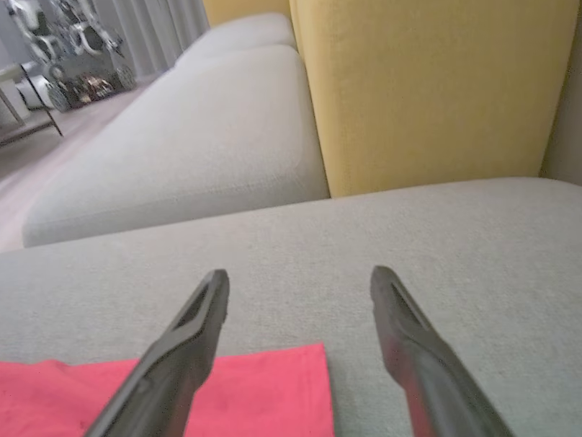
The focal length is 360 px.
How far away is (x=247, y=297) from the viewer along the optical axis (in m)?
0.30

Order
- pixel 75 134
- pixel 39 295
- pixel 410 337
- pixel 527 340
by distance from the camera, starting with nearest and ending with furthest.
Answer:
pixel 410 337
pixel 527 340
pixel 39 295
pixel 75 134

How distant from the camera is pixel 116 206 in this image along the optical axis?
1.973 feet

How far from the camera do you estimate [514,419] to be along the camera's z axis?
186 mm

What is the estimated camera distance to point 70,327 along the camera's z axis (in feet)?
1.00

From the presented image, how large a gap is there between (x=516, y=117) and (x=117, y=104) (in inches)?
116.77

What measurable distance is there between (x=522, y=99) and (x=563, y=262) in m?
0.26

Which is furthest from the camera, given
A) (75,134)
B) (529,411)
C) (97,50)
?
(97,50)

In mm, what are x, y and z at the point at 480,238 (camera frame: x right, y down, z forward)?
(171, 18, 318)

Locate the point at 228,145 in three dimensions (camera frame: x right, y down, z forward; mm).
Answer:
(-112, -130, 654)

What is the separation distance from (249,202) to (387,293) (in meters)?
0.49

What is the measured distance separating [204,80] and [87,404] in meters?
1.02

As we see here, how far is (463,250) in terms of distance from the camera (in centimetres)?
30.5

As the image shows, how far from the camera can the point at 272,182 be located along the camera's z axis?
58.6cm

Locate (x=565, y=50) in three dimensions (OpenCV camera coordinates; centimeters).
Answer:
(31.8, -19.5, 41.6)

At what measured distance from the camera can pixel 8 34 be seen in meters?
3.25

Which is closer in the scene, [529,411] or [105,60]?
[529,411]

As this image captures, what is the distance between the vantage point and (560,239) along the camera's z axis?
303 mm

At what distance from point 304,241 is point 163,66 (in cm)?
371.5

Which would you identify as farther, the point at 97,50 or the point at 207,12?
the point at 97,50

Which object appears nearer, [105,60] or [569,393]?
[569,393]

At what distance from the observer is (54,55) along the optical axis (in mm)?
3118

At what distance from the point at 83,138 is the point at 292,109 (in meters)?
1.93
